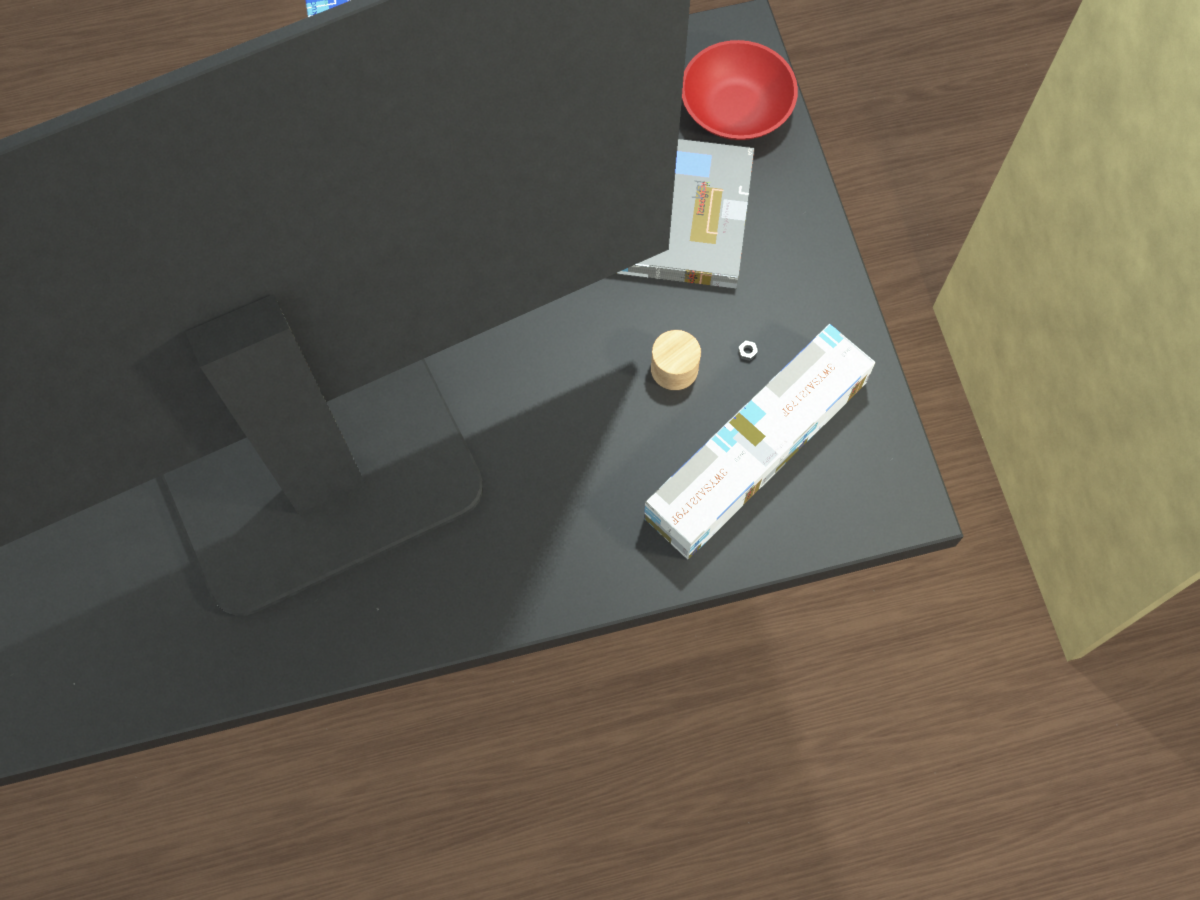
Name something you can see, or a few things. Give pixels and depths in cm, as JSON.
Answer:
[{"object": "cylinder", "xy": [675, 359], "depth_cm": 106.5}, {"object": "monitor", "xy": [331, 228], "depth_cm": 78.0}]

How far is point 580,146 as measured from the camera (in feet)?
2.712

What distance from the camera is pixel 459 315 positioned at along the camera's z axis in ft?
3.097

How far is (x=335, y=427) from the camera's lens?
94.4 cm

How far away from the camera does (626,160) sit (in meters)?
0.866

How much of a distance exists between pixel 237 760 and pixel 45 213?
49.21 inches

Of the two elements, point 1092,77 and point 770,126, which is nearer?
point 770,126

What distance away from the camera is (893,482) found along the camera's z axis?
1.062 m

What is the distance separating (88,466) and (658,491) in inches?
15.52

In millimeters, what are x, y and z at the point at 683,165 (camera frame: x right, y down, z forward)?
(69, -235, 1141)

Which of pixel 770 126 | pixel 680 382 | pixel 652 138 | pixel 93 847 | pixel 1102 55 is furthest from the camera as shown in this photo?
pixel 93 847

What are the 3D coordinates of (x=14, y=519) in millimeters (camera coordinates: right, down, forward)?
(-383, 46, 904)

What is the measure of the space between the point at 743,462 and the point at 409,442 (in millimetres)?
257

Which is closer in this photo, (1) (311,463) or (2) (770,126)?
(1) (311,463)

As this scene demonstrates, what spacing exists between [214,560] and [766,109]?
588mm

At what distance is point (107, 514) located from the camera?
3.463 feet

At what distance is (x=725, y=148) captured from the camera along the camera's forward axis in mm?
1146

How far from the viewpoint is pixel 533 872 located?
1728mm
